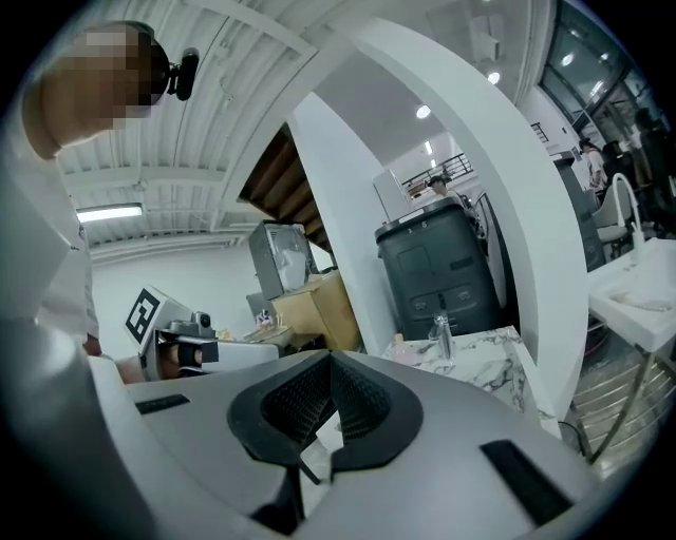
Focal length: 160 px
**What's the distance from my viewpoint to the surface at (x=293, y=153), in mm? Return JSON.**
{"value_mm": 1630}

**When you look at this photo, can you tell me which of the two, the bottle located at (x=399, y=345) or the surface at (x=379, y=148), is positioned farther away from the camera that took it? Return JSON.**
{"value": "surface at (x=379, y=148)"}

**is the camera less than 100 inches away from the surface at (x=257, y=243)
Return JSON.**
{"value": true}

